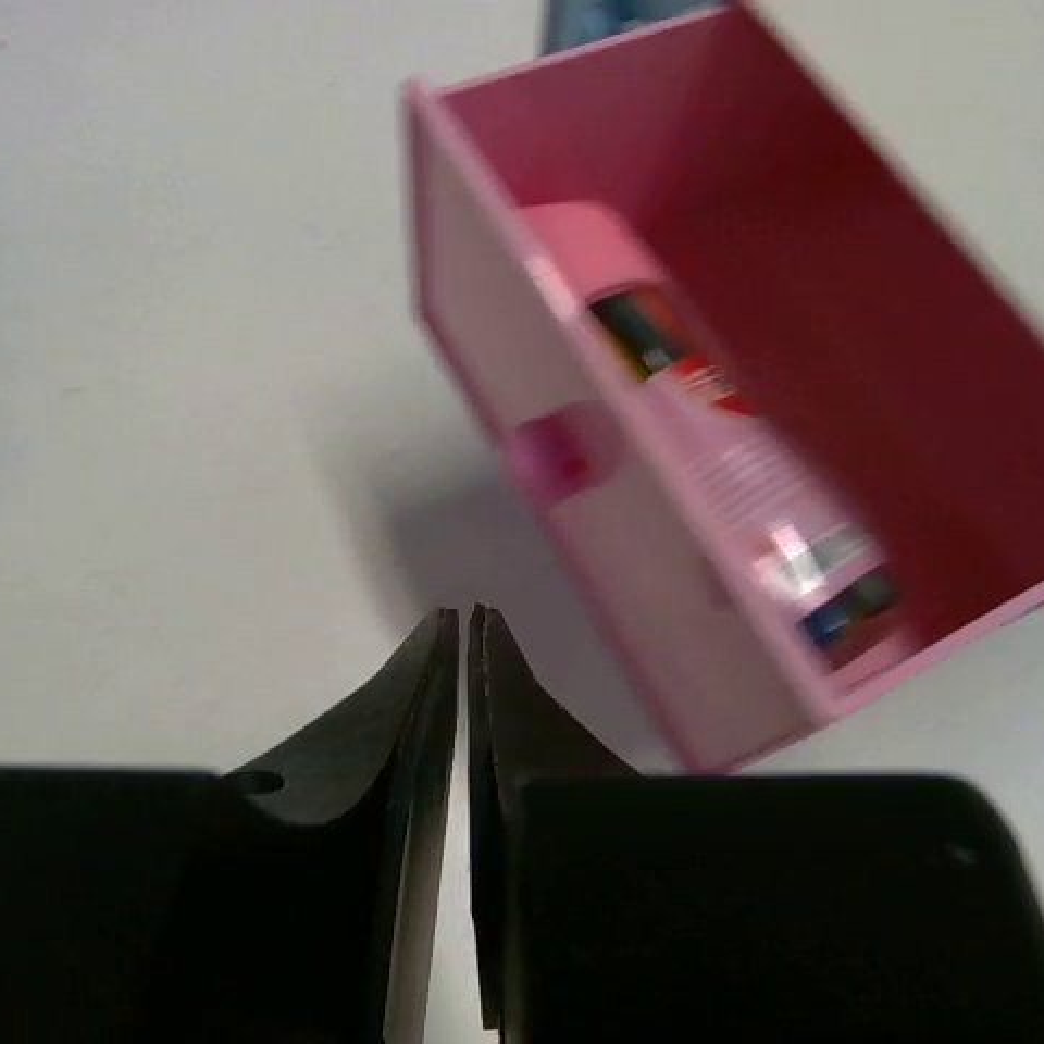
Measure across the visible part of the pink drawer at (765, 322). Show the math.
Actual size ≈ 10.1 cm
Edges: (512, 475), (936, 221)
Size in pixels = √((936 − 512)² + (475 − 221)²) = 494 px
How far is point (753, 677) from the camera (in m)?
0.142
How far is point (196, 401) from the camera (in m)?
0.316
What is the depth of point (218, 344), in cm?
32.7
